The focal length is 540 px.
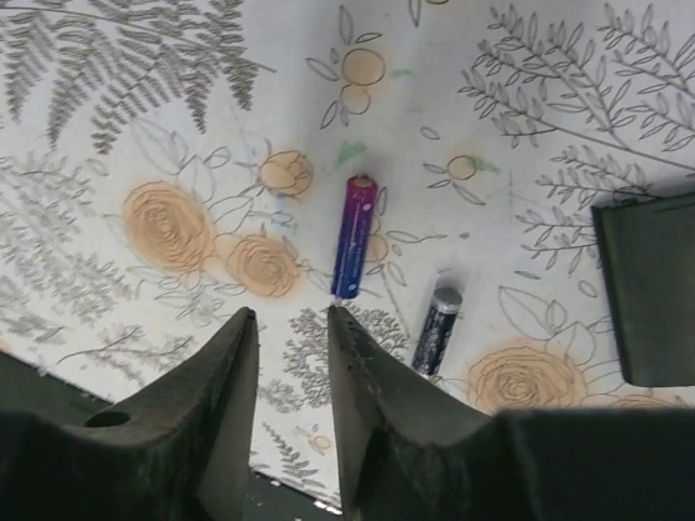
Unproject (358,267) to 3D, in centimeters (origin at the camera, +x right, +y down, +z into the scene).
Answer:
(0.3, 0.3, 18.7)

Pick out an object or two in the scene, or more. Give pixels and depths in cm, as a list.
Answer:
- small flat black cover (684, 280): 16.6 cm

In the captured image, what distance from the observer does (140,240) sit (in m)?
0.213

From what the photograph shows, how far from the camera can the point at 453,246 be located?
0.184 m

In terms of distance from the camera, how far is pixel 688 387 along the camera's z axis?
0.191 metres

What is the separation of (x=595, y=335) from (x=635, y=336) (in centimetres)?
1.4

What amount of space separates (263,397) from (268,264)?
0.069 m

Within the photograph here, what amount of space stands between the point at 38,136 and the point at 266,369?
5.19 inches

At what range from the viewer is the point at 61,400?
0.899ft

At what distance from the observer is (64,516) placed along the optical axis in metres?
0.034

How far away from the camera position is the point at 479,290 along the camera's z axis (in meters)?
0.190

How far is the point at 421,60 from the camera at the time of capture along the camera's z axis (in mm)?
159

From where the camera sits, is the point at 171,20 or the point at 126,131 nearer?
the point at 171,20

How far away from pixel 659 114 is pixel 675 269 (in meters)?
0.045

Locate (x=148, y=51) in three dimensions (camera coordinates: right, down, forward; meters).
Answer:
(-0.067, -0.070, 0.174)

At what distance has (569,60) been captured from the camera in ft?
0.496

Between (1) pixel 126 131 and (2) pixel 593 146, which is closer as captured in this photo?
(2) pixel 593 146

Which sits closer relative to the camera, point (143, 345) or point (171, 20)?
point (171, 20)
